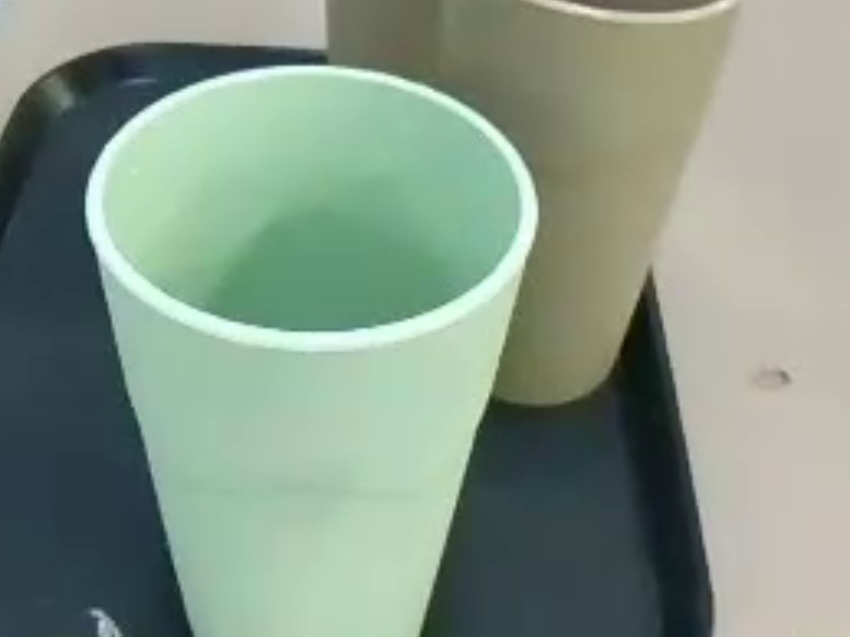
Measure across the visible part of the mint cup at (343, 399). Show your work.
Actual span ≈ 7.6 cm
Endpoints: (113, 332), (472, 437)
Span in the image = √((472 − 113)² + (437 − 332)²) = 374 px
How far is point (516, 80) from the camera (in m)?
0.308
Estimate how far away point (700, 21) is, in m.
0.293
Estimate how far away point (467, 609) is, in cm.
34.6
